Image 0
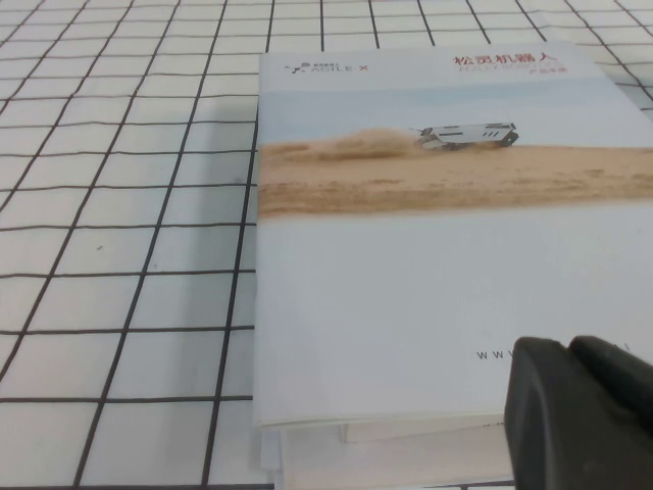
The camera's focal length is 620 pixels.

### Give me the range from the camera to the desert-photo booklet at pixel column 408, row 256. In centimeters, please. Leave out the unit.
25.7

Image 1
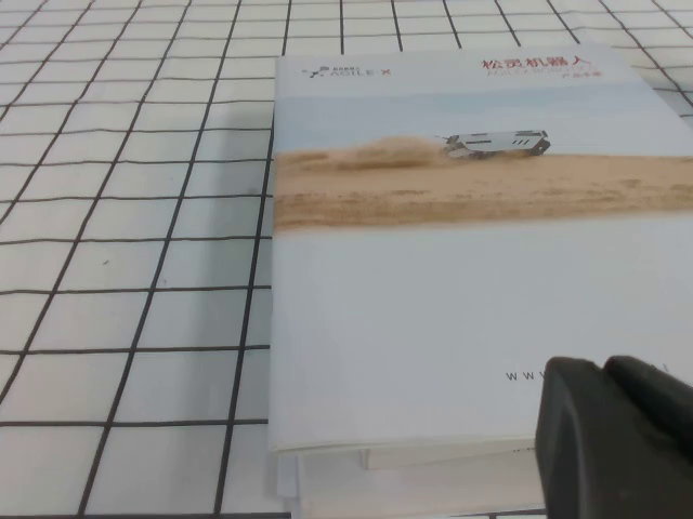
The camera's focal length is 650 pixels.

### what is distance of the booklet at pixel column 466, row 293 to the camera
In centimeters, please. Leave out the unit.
24.8

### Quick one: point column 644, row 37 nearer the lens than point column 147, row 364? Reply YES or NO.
NO

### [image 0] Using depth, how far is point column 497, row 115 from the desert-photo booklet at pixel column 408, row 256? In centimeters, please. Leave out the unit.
13.3

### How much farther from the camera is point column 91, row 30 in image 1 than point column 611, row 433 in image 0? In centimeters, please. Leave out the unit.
51.3

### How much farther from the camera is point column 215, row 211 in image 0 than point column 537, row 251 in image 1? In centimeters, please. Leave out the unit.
10.4

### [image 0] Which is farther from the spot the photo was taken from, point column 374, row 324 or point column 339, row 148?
point column 339, row 148

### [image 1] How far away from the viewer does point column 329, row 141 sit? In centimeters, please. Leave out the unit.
33.6

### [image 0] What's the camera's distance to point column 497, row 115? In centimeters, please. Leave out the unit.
34.5

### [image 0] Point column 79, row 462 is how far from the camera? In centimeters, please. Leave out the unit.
24.7

